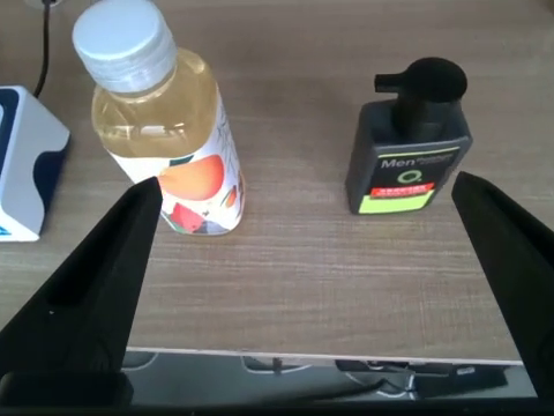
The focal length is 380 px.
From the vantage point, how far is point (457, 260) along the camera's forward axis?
0.930ft

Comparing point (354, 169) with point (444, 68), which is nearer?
point (444, 68)

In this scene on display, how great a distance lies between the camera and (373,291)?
10.86 inches

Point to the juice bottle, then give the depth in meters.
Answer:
(167, 138), 0.172 meters

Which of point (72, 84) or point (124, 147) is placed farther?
point (72, 84)

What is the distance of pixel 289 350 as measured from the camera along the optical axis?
26.2cm

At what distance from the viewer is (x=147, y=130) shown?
168 millimetres

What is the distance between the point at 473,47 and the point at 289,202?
0.24 metres

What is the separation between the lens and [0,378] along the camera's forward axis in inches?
2.36

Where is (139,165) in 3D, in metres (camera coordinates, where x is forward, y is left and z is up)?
(0.185, 0.069, 0.021)

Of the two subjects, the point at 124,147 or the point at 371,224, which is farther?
the point at 371,224

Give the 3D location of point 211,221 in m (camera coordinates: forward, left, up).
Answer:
(0.258, 0.045, -0.009)

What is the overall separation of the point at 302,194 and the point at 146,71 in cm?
18.0

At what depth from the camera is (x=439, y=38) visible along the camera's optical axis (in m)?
0.37

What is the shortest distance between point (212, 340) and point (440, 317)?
163 mm

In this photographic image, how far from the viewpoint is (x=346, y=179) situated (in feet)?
0.98

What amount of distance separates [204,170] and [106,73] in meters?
0.07

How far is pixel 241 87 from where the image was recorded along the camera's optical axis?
35.2 centimetres
